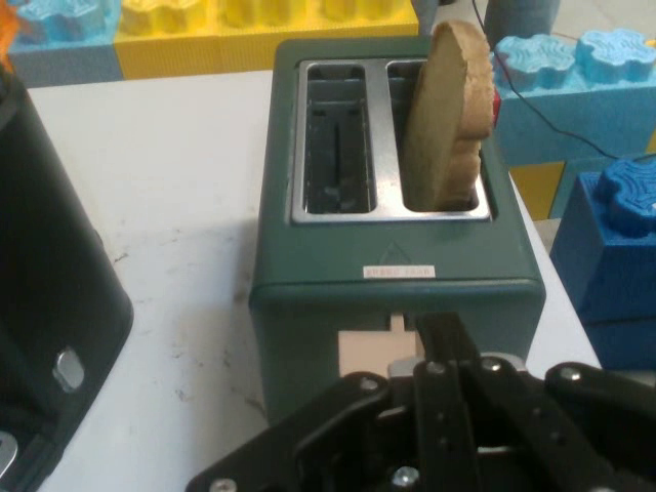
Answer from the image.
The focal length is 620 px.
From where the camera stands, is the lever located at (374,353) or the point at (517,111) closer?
the lever located at (374,353)

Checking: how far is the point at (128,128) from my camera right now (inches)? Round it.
25 in

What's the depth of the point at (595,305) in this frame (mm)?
943 mm

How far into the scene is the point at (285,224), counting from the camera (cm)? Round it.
29 cm

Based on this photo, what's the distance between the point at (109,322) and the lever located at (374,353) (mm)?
222 mm

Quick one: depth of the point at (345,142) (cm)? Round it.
41 cm

